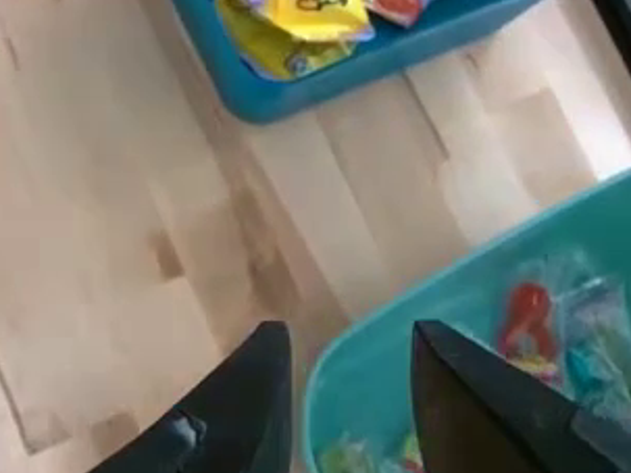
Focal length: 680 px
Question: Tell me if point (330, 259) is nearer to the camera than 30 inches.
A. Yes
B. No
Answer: A

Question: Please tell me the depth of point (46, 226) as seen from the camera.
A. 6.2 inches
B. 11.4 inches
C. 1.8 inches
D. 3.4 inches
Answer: B

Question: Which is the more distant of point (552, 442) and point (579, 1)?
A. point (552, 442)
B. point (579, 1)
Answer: B

